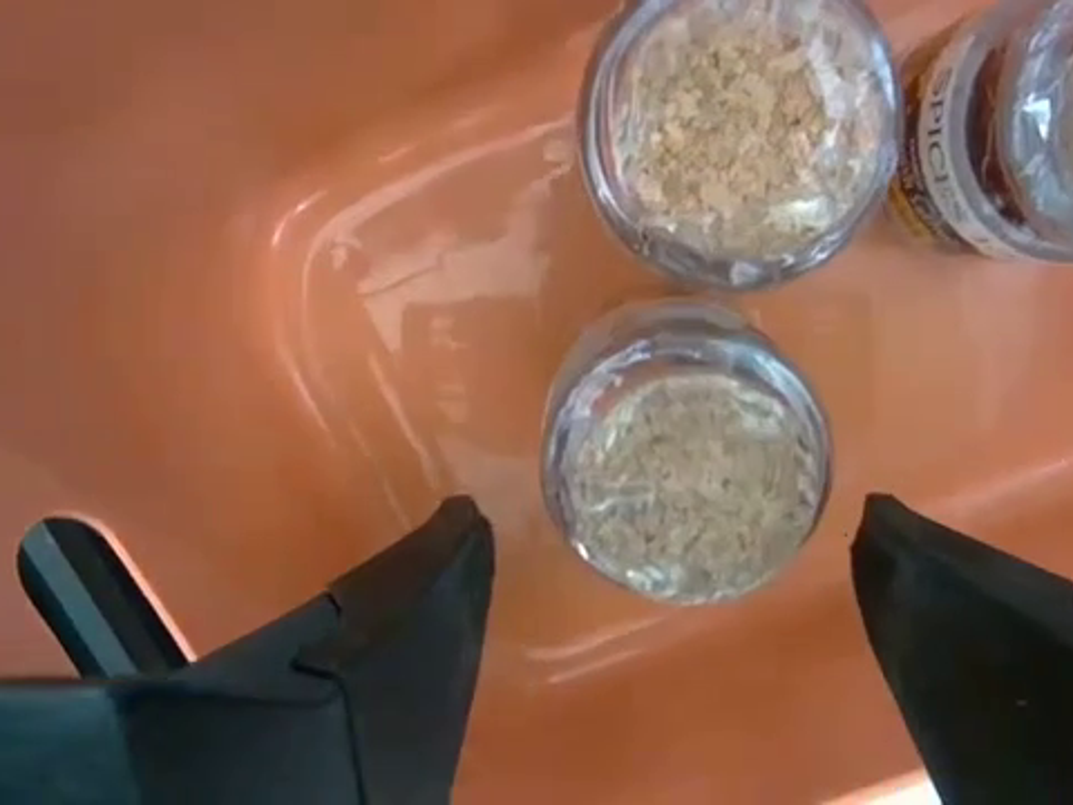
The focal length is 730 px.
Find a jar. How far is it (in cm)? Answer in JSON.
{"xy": [687, 455], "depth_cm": 8.9}
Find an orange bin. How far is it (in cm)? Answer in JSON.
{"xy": [153, 269], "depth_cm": 11.4}
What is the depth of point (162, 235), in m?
0.112
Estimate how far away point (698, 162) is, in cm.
8.0
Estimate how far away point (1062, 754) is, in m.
0.063
